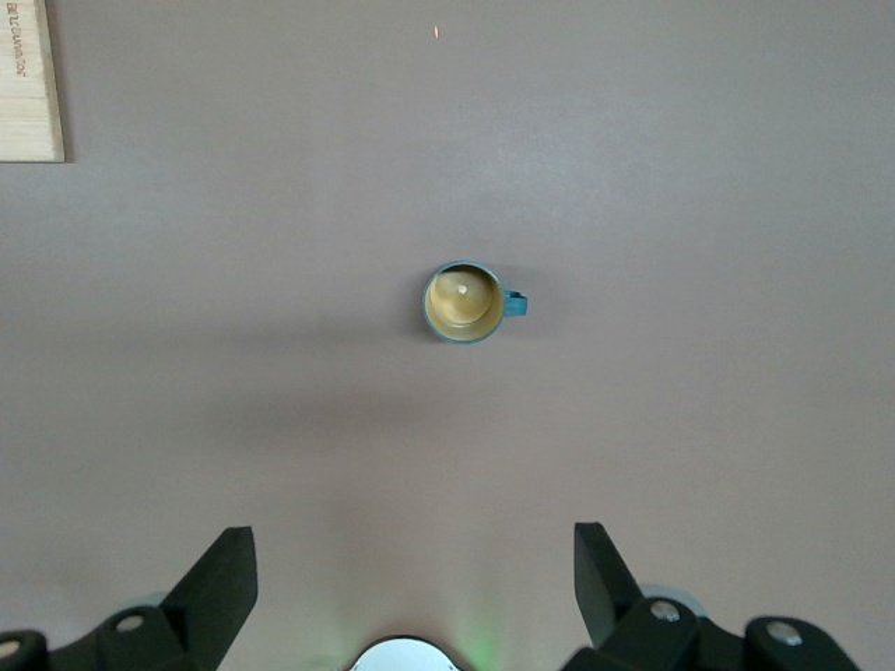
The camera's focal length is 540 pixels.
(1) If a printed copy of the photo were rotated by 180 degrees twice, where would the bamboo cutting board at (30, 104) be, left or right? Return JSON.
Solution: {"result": "left"}
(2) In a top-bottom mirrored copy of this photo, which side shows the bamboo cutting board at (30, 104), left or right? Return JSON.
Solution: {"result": "left"}
